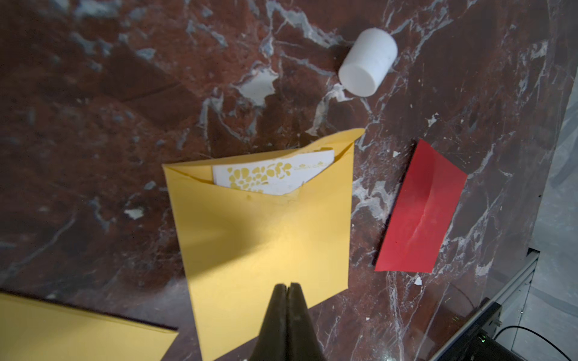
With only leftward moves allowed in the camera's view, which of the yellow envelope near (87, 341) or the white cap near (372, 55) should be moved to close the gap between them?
The white cap.
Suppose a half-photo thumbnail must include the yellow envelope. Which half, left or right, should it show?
Left.
